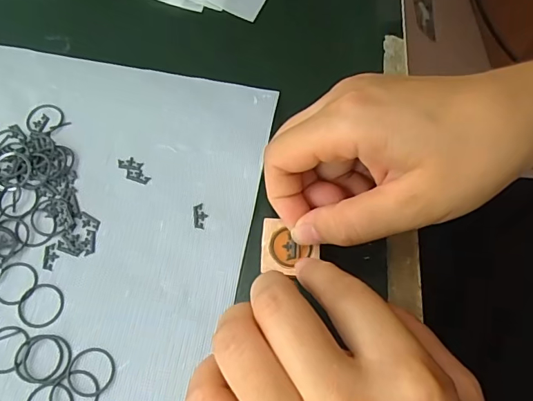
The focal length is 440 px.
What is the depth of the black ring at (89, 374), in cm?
19.9
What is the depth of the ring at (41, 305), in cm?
21.0
